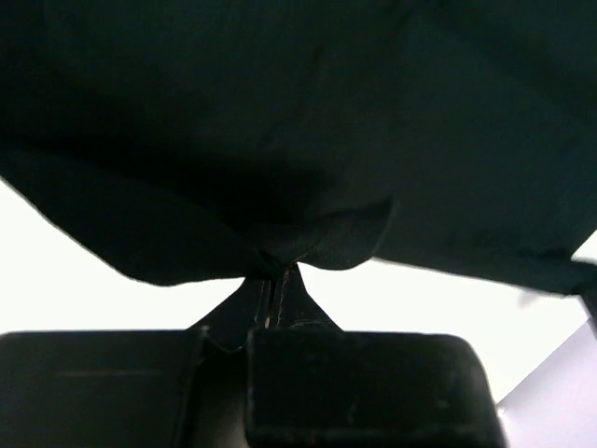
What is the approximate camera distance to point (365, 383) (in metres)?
0.032

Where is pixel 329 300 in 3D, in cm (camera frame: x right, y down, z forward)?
(3.9, 7.3, 37.1)

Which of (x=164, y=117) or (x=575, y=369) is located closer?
(x=164, y=117)

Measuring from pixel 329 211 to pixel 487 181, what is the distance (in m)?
0.140

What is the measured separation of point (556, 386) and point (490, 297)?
36.6 centimetres

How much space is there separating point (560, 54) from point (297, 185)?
0.691 ft

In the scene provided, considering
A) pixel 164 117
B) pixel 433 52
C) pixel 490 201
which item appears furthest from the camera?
pixel 490 201

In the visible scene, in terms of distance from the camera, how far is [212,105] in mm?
207

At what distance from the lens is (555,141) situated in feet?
0.984

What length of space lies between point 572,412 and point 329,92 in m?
0.757

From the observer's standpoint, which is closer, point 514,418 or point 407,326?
point 407,326

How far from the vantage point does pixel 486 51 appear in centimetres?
24.5

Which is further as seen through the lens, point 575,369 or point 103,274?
point 575,369

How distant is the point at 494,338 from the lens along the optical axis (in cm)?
54.3

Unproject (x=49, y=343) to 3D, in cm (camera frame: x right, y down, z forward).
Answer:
(-2.3, 1.1, 3.4)

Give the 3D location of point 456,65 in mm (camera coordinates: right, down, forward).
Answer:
(110, -108, 243)

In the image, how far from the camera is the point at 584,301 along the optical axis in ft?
1.460

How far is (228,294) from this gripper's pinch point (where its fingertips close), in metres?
0.185

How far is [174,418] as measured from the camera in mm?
37

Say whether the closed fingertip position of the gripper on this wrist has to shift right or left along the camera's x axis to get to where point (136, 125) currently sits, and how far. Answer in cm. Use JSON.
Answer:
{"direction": "left", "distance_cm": 8.1}

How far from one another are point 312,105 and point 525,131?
0.183 m

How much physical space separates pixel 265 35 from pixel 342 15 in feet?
0.154

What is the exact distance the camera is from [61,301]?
0.902 feet

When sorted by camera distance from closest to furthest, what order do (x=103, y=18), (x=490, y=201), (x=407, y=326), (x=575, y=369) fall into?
(x=103, y=18) < (x=490, y=201) < (x=407, y=326) < (x=575, y=369)

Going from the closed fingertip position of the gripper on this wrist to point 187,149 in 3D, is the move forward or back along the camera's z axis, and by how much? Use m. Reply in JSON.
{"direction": "forward", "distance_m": 0.064}

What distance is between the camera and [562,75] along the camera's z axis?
0.878ft

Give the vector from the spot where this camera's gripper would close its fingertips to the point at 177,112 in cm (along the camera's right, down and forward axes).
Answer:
(-5.8, -8.1, 5.4)
